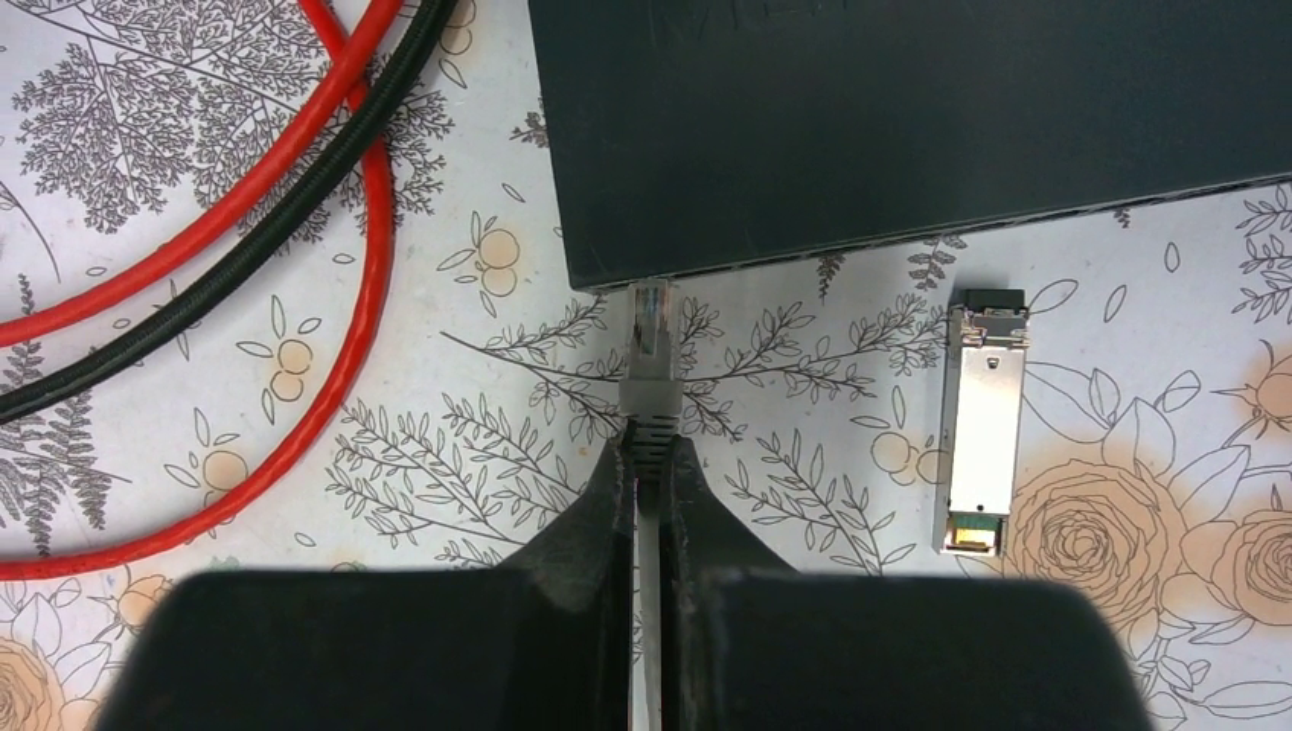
What's the depth to the silver transceiver module (centimetres)? No need to be exact. Digits only.
Answer:
14
longest dimension the silver transceiver module
Measure in centimetres. No need to be exact. Digits only.
Answer:
6
